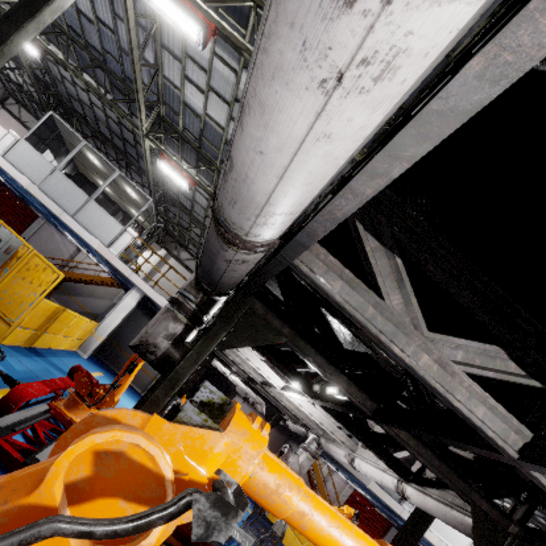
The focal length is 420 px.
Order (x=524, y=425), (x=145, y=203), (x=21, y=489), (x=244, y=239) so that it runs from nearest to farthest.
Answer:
(x=21, y=489) → (x=244, y=239) → (x=524, y=425) → (x=145, y=203)

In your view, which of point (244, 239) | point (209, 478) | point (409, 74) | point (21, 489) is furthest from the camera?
point (244, 239)

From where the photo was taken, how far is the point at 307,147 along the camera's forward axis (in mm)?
1452

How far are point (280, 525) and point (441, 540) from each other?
17.1 m

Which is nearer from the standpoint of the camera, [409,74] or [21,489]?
[21,489]

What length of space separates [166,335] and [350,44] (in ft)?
12.9

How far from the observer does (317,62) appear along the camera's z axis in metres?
1.12

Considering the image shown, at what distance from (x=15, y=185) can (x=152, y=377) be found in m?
12.2

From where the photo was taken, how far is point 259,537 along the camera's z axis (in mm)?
5872

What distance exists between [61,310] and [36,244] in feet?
66.6

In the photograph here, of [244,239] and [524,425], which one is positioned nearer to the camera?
[244,239]

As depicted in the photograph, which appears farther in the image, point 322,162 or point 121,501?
point 322,162

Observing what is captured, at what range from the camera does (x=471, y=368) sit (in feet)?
9.30

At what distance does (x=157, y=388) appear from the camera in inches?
156

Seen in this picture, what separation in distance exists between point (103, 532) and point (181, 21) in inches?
396

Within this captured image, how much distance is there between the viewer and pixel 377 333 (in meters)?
2.73

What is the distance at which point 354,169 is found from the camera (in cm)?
267

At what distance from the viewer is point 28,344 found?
1118cm

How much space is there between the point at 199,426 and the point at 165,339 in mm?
3406

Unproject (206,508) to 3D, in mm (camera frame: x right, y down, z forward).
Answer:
(-151, 532, 890)

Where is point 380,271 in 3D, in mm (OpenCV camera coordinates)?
(678, 4, 2868)

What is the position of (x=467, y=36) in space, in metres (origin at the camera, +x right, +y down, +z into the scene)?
(2.95, -3.62, 7.43)

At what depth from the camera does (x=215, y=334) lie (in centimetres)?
420
